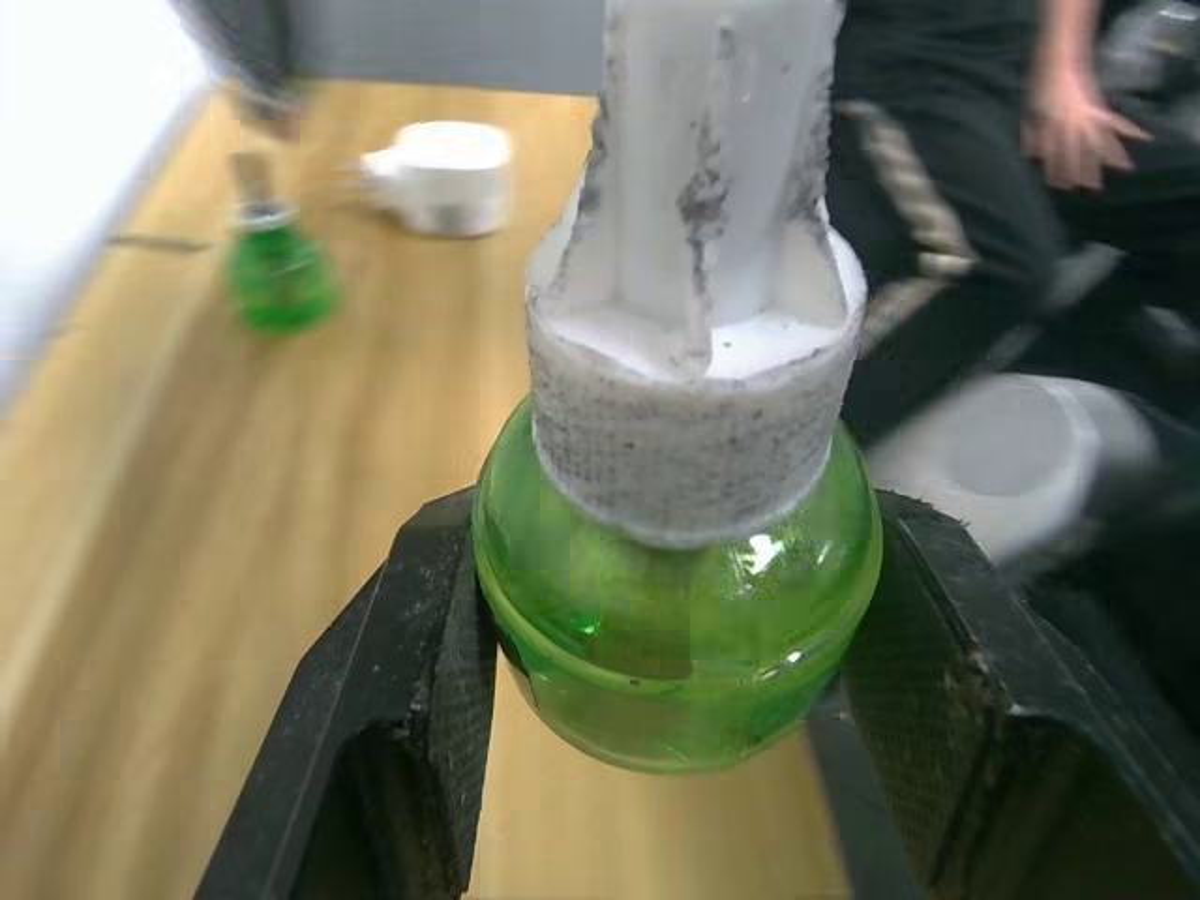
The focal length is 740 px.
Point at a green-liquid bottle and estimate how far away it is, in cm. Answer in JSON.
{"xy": [672, 660], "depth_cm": 6.3}
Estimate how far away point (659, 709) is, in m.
0.066
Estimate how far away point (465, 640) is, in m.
0.068
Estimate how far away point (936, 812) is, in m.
0.064
